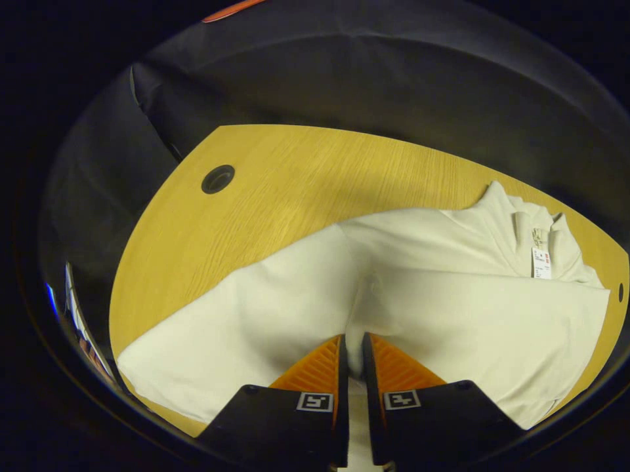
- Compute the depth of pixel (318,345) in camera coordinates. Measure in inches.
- Approximately 5.9 in.
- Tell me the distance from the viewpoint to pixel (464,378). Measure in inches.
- It's 4.1 in away.
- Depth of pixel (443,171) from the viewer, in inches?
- Estimated at 9.0 in.
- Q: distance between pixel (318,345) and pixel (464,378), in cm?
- approx 13.6 cm
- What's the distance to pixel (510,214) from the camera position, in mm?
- That's 164 mm.
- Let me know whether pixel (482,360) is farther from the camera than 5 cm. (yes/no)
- yes
